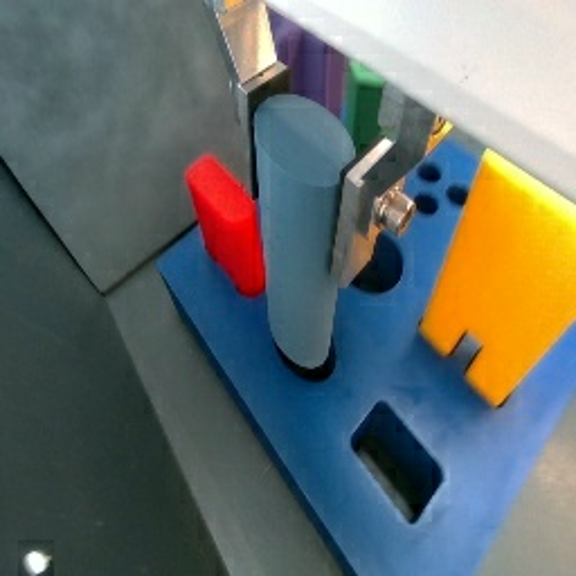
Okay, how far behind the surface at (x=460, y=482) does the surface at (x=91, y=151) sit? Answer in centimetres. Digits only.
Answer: 11.5
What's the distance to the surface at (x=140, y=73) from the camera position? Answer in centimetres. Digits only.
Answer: 30.0
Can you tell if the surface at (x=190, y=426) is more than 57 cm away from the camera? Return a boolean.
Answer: false
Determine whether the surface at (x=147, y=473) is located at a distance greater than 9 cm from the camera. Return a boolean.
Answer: true
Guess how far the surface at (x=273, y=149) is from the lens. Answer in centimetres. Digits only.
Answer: 12.4
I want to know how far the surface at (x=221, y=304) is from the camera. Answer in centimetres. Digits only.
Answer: 23.4
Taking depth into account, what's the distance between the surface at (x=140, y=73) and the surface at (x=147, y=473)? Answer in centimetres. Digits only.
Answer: 24.4
